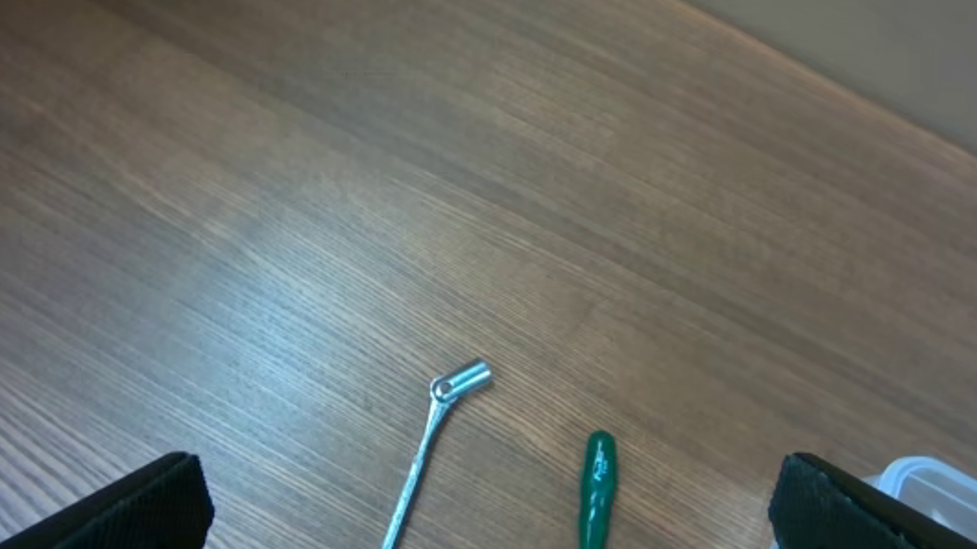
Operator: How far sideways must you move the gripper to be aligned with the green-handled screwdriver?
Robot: right by 57mm
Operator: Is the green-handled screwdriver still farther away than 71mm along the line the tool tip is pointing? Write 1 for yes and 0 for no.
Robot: 1
